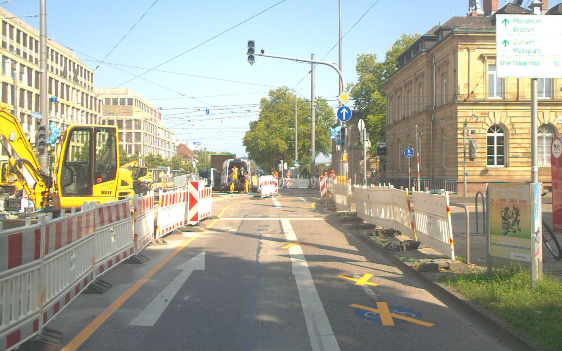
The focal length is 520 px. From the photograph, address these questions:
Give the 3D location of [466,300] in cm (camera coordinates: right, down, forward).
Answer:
(213, 137, 594)

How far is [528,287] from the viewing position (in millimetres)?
5839

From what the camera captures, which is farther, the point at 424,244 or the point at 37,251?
the point at 424,244

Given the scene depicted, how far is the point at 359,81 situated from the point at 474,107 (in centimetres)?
4591

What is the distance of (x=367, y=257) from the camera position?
30.3 ft

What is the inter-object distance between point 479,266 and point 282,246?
4539 mm

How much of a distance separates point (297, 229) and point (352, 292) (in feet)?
23.4

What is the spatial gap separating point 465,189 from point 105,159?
27.0 m

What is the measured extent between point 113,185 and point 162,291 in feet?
21.2

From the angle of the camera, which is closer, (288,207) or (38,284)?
(38,284)

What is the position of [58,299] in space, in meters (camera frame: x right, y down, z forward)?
(-2.17, 1.15, 5.05)

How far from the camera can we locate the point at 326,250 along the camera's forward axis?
1006 cm

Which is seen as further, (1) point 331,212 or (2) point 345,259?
(1) point 331,212

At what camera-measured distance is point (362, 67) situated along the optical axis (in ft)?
260

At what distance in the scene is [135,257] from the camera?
864cm

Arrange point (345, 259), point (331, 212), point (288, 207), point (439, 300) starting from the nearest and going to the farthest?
point (439, 300) < point (345, 259) < point (331, 212) < point (288, 207)

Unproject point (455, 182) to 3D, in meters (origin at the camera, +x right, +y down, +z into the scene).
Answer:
(11.74, 0.42, 34.67)

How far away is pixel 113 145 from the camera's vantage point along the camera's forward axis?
13.2 meters

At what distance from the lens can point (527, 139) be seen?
34.6 meters

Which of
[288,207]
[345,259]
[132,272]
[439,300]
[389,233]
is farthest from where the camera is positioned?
[288,207]

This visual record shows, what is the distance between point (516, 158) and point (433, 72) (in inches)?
355

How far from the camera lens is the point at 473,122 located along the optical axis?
33945 millimetres

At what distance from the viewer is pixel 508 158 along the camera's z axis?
3460cm
